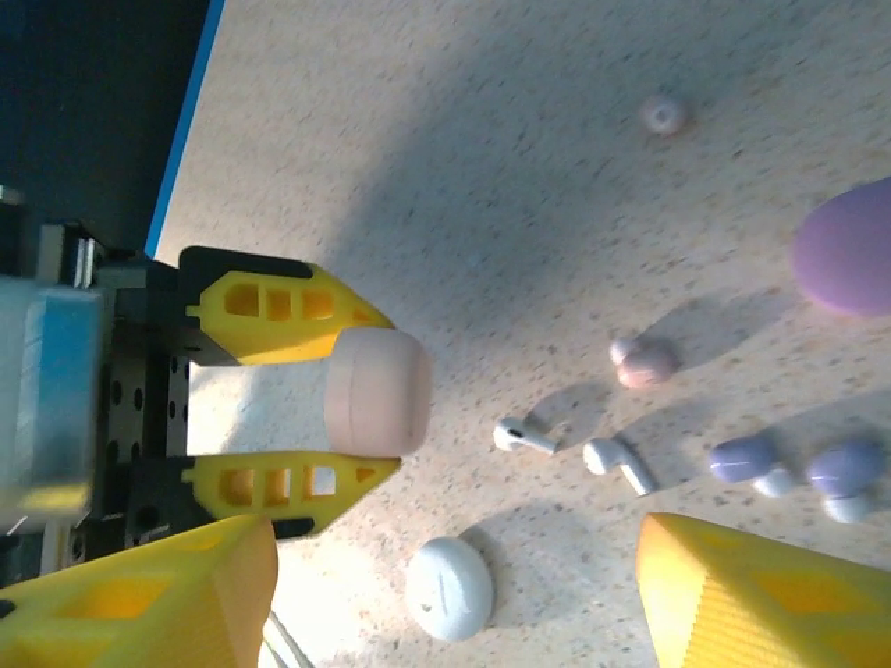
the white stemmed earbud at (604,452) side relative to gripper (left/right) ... Right
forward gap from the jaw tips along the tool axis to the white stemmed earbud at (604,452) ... 11.9 centimetres
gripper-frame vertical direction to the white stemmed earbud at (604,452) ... Down
